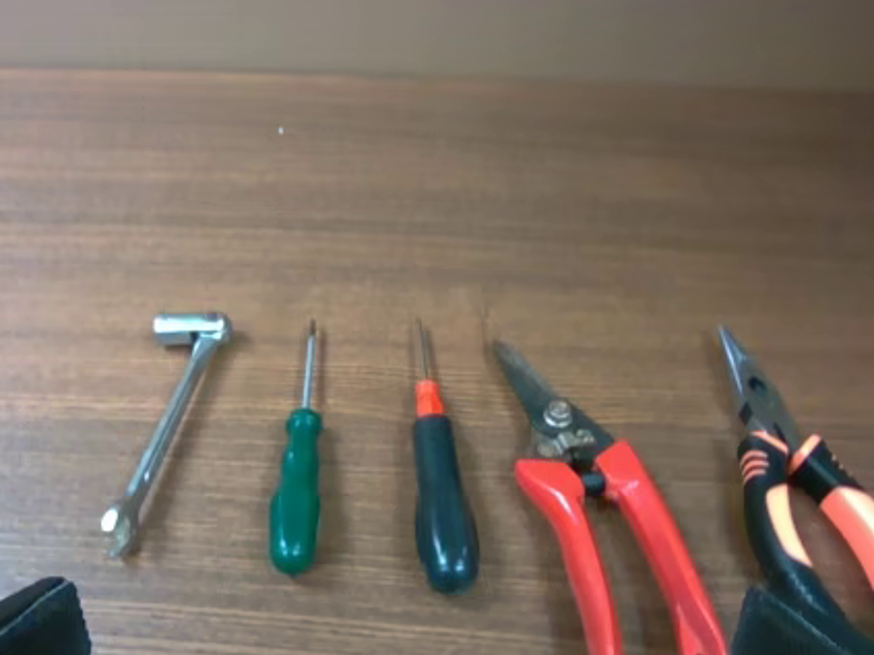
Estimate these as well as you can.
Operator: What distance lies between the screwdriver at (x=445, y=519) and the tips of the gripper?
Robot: ~150 millimeters.
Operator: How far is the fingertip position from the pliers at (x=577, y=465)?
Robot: ~194 millimeters.
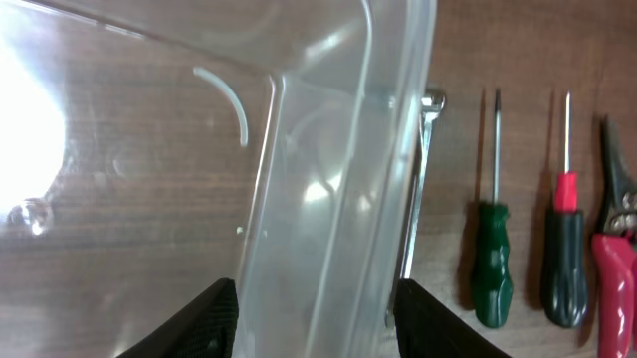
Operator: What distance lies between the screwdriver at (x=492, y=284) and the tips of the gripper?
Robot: ~131 millimeters.
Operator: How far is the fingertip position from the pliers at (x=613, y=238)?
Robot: ~224 millimeters.
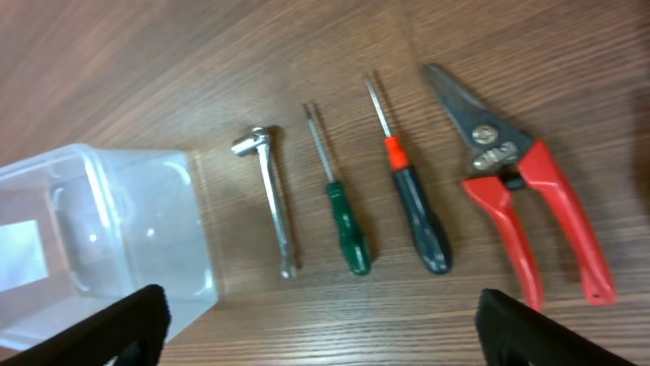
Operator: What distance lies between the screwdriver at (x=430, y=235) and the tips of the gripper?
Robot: ~140 millimeters.
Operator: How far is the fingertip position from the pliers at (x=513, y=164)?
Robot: ~161 millimeters.
